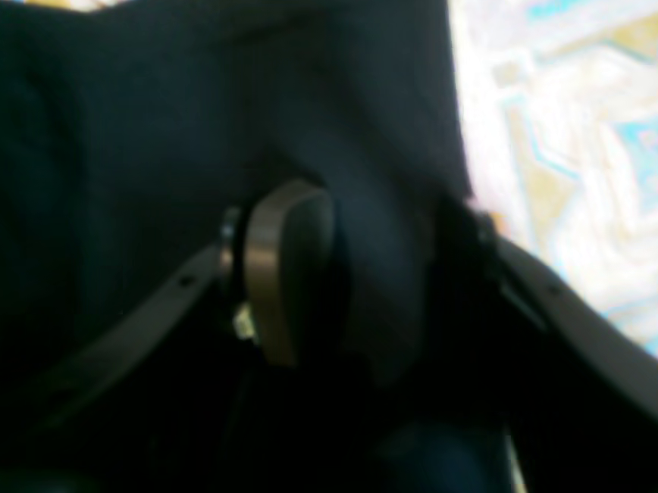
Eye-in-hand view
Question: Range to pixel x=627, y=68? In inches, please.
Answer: 4.1 in or so.

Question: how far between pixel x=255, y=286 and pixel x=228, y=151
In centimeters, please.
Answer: They're about 5.0 cm apart.

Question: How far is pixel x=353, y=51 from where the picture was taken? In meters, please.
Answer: It's 0.108 m away.

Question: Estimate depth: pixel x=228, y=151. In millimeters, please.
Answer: Somewhere near 121 mm.

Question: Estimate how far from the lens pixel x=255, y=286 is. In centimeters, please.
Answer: 8.8 cm from the camera.

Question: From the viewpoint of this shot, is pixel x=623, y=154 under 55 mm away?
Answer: no

